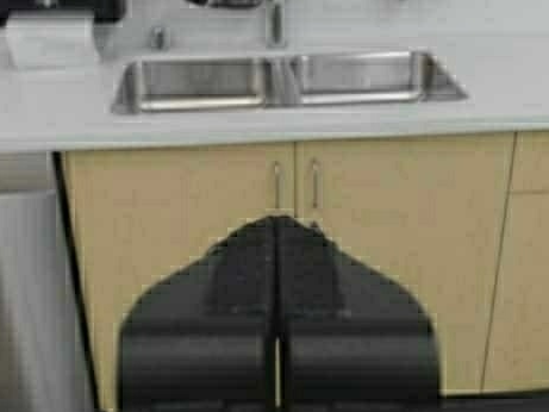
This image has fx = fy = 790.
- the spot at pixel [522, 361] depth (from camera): 180 centimetres
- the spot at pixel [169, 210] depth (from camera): 157 centimetres
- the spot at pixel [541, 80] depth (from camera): 166 centimetres
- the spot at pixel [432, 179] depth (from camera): 156 centimetres
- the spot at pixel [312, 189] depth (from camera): 156 centimetres
